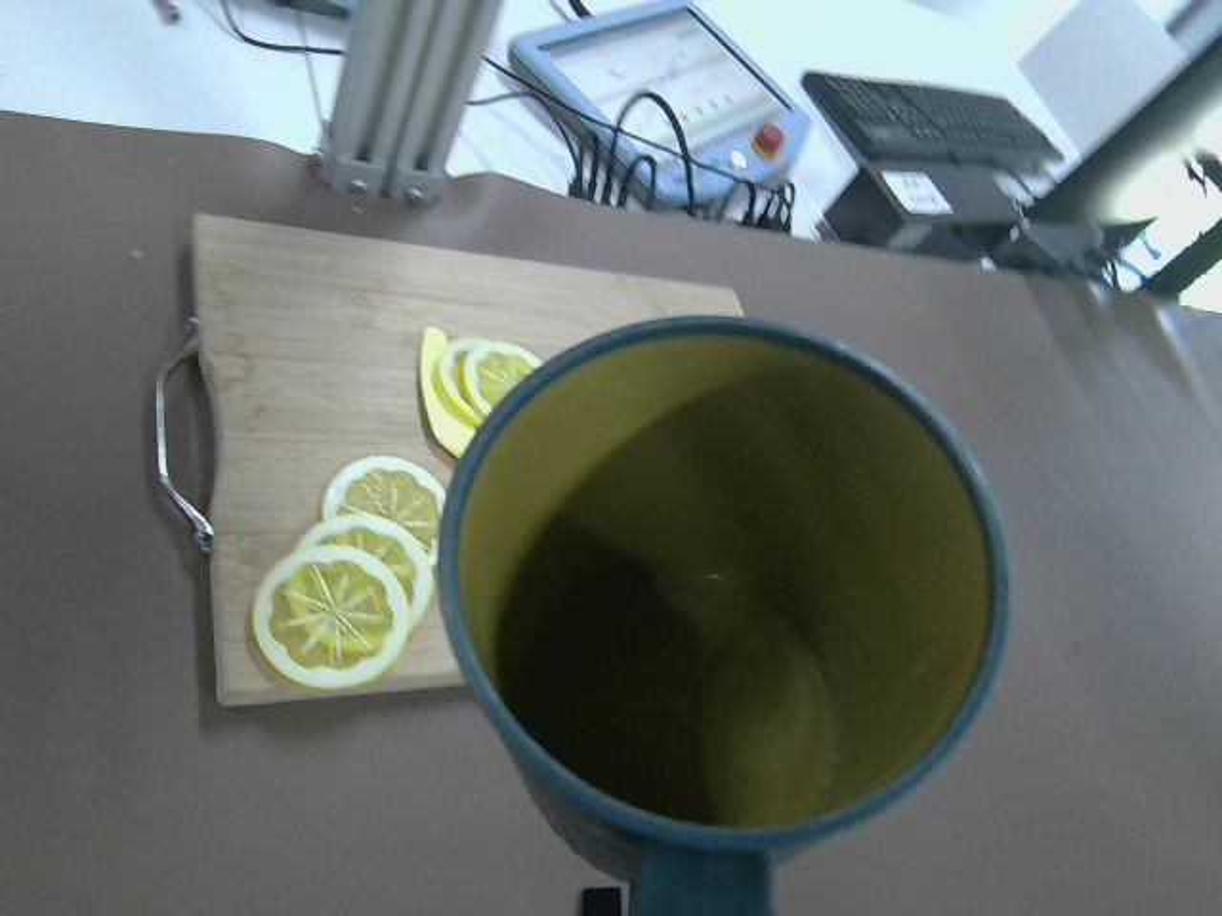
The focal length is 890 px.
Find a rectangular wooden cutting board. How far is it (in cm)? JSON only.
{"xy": [312, 315], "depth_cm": 43.0}
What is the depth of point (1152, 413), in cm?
81.7
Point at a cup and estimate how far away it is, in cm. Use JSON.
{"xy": [722, 562], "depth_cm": 20.1}
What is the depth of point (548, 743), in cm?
19.5
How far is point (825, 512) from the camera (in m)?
0.171
